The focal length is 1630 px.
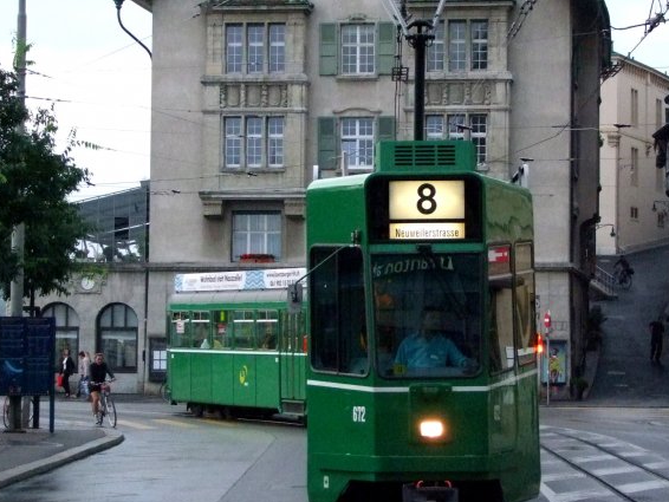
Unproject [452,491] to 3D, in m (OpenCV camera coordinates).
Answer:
(1.00, 2.05, 13.87)

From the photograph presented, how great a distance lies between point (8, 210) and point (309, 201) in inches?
578

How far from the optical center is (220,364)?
38.6 metres

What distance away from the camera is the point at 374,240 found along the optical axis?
14.2m

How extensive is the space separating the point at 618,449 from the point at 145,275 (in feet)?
108

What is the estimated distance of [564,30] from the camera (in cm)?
5513

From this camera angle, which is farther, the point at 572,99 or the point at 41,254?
the point at 572,99

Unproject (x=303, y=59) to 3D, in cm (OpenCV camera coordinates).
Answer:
(-106, -649, 5543)

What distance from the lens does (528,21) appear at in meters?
55.3

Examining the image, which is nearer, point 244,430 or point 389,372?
point 389,372

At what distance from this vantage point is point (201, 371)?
39.7 m

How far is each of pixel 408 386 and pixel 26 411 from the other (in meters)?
20.1

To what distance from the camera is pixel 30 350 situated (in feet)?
94.4

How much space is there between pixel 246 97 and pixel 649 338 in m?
23.6

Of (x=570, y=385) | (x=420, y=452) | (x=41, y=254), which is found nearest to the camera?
(x=420, y=452)

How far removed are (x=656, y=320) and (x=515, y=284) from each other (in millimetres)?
53765

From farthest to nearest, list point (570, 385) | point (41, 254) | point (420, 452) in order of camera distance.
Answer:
point (570, 385)
point (41, 254)
point (420, 452)

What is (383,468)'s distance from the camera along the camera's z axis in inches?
549

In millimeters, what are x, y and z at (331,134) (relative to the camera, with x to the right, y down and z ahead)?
(-100, -3975, 55508)

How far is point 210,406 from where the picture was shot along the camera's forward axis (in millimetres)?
40338

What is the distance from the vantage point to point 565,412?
4472 cm

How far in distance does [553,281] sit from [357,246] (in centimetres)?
4134
